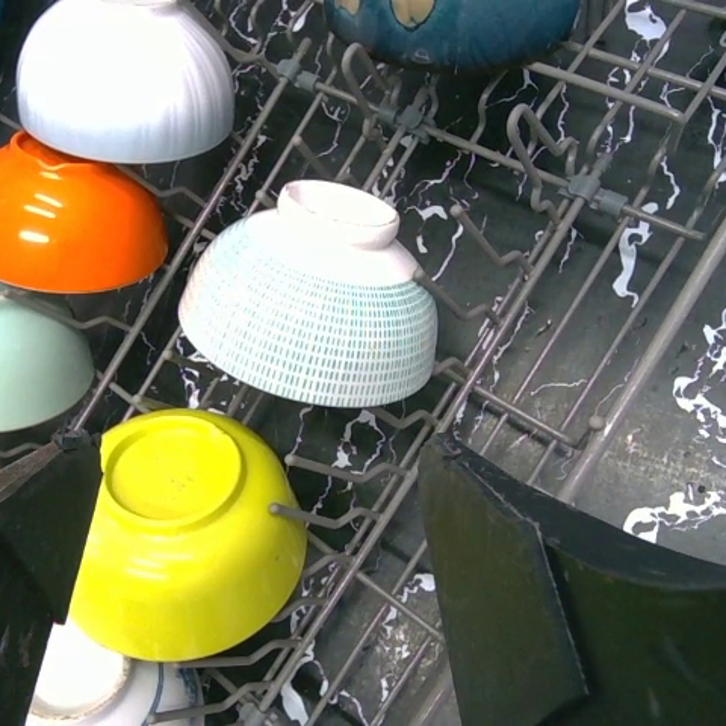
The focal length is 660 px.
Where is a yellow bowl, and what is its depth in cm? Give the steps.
Location: (191, 555)
Edge pixels: (173, 660), (219, 417)
Apparent span = sqrt((219 - 173)^2 + (660 - 417)^2) = 247 px
Actual span: about 9.9 cm
Distance = focal length * actual span / apparent span = 660 * 9.9 / 247 = 26.5 cm
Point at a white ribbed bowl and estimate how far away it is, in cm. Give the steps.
Location: (124, 82)
Edge pixels: (17, 81), (232, 81)
Apparent span = 232 - 17 = 215 px
Actual span: about 10.9 cm
Distance = focal length * actual span / apparent span = 660 * 10.9 / 215 = 33.5 cm
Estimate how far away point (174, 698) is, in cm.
28.1
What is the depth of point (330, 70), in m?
0.424
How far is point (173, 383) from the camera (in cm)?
42.6
